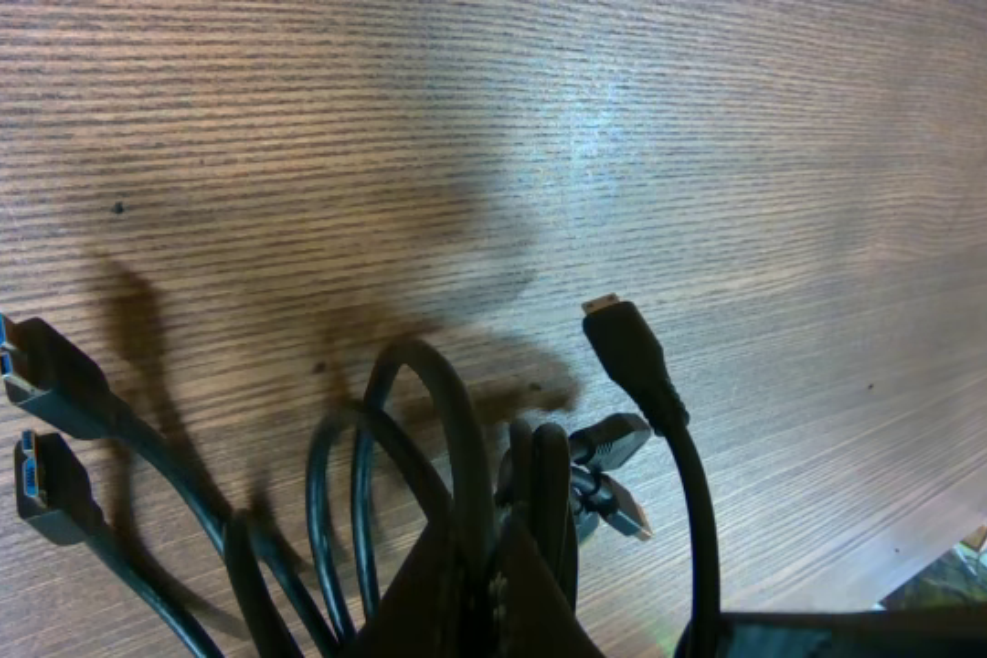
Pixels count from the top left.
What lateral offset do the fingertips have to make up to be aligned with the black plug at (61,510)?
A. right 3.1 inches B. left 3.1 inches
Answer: B.
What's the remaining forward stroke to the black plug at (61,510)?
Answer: 0.6 inches
